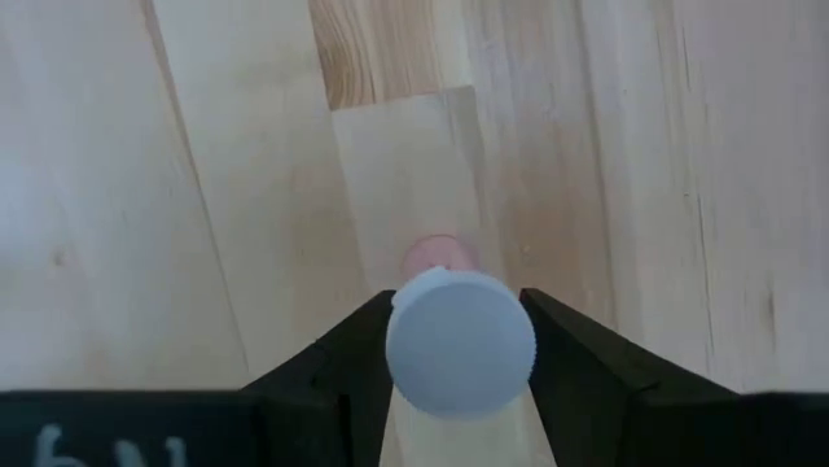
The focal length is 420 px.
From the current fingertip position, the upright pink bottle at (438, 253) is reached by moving 5 mm left, 4 mm up and 25 mm forward.
